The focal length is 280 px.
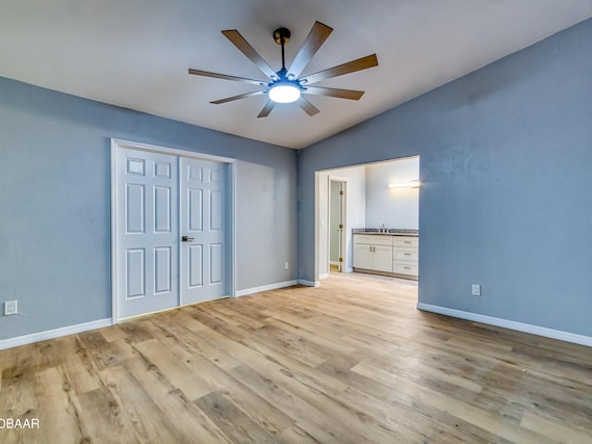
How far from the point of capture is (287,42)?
2.51 meters

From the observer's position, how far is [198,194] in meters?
4.14

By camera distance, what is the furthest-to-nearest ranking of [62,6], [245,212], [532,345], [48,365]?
[245,212] > [532,345] > [48,365] > [62,6]

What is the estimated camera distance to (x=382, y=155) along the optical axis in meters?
4.25

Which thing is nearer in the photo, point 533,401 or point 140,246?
point 533,401

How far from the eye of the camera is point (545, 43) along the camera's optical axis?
3.02 m

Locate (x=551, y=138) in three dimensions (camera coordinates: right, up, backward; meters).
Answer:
(2.66, 0.87, -3.02)

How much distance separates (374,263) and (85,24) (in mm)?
5914

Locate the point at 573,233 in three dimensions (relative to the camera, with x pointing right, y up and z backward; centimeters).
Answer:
(278, -11, -292)

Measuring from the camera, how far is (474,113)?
3.48 metres

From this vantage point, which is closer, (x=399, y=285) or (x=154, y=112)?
(x=154, y=112)

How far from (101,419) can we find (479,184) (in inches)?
164

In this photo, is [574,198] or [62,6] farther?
[574,198]

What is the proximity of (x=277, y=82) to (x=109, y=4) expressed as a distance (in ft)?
4.12

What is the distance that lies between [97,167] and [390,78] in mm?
3526

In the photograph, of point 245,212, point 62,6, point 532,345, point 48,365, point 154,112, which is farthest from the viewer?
point 245,212

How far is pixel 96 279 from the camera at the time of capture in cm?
312

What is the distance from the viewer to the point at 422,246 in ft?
12.9

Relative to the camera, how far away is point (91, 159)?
3.08 meters

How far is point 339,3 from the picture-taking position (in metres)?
2.21

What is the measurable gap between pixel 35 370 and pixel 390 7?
4.13 m

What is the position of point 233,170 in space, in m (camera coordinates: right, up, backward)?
(-0.99, 0.82, -4.43)

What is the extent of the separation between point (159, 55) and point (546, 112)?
391 cm
